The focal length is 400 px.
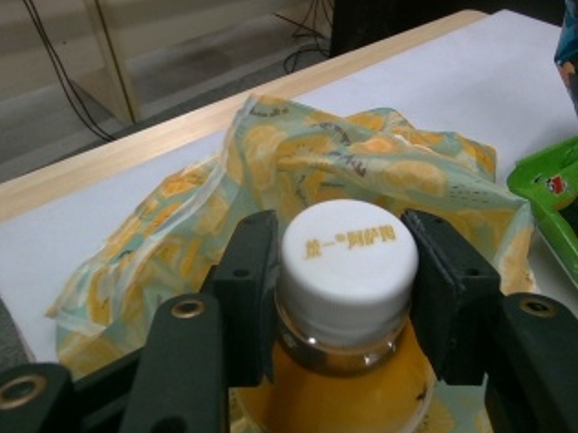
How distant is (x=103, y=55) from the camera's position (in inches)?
51.54

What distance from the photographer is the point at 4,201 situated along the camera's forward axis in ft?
1.14

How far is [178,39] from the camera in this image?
4.863ft

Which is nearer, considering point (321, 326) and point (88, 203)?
point (321, 326)

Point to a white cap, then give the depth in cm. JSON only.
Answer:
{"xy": [350, 254], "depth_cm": 8.5}

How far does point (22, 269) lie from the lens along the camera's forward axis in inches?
11.08

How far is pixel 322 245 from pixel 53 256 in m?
0.27

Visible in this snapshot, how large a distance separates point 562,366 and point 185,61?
6.665 ft

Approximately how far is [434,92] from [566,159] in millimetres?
226

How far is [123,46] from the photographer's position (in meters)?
1.35

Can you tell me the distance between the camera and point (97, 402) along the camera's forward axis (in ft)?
0.22

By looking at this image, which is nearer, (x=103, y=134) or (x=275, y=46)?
(x=103, y=134)

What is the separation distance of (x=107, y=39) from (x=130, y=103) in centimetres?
24.0

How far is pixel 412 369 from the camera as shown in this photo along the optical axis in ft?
0.30

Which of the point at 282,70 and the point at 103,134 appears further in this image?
the point at 282,70

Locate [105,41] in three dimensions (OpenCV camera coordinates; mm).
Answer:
(-591, -566, 1293)

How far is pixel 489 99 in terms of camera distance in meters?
0.45

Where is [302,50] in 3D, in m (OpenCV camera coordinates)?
(0.071, -0.842, 2.003)
